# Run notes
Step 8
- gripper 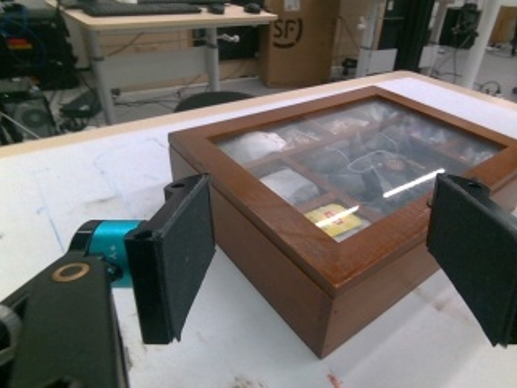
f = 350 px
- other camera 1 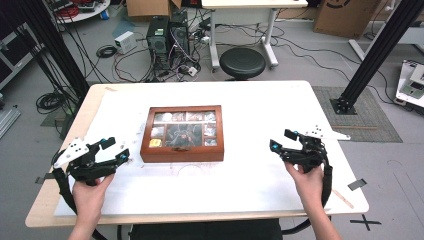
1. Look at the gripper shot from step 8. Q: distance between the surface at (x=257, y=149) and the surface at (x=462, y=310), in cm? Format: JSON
{"value_cm": 19.0}
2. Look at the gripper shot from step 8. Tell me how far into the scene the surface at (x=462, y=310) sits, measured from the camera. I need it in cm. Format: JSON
{"value_cm": 21.9}
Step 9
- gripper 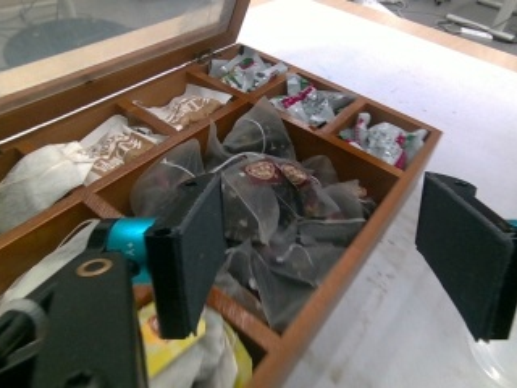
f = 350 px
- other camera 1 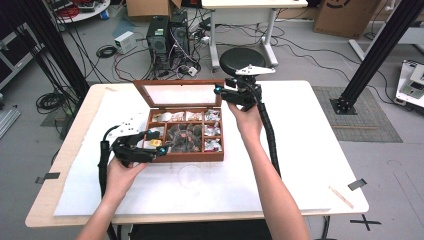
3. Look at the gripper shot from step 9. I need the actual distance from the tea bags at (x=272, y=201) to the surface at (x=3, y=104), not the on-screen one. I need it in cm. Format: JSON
{"value_cm": 15.2}
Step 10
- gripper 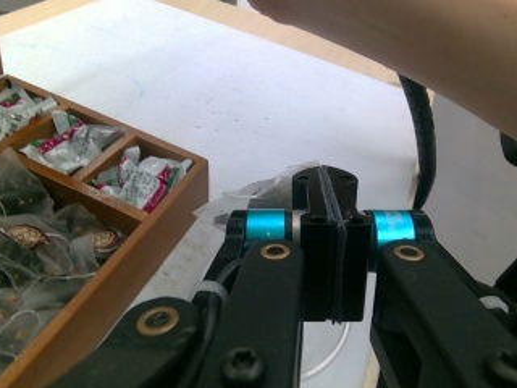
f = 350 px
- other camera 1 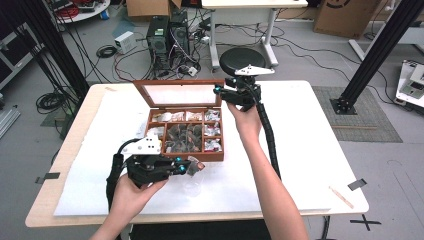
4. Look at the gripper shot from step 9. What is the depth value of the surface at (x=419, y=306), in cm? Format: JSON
{"value_cm": 20.2}
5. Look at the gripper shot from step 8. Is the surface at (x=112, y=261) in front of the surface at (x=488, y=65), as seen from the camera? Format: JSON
{"value": true}
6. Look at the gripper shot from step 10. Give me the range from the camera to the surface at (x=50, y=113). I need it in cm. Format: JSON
{"value_cm": 28.7}
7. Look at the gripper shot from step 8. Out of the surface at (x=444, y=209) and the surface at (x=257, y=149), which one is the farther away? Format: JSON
{"value": "surface at (x=257, y=149)"}
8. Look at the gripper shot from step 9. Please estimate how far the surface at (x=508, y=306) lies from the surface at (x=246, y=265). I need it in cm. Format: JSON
{"value_cm": 11.5}
